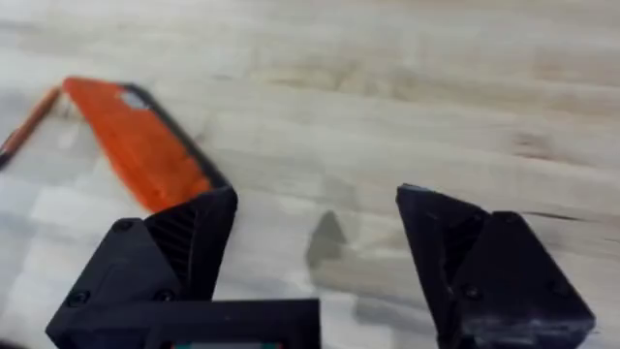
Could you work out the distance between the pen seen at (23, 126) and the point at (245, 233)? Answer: Approx. 13.7 inches.
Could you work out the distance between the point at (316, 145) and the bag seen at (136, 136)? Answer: Approx. 7.7 inches.
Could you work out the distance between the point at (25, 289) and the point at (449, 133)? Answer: Approx. 21.6 inches.
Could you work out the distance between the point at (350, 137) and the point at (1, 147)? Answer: Approx. 18.5 inches.
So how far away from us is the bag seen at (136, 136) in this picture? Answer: Approx. 14.6 inches.
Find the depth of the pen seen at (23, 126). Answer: Approx. 18.9 inches.
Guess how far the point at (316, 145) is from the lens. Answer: Approx. 16.5 inches.
